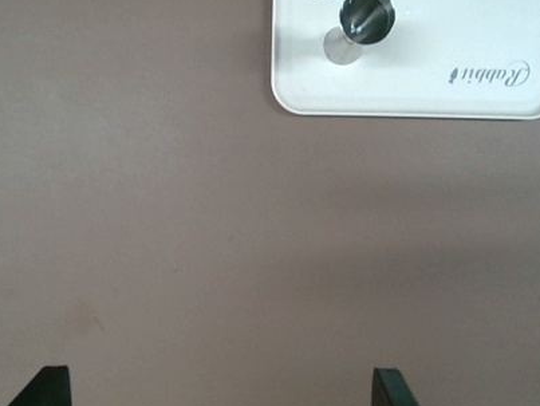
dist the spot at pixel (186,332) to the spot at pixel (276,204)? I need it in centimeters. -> 17.2 cm
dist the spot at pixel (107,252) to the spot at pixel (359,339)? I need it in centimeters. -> 29.2 cm
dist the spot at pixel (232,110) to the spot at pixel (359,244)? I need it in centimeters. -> 19.9 cm
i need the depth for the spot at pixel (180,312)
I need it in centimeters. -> 56.5 cm
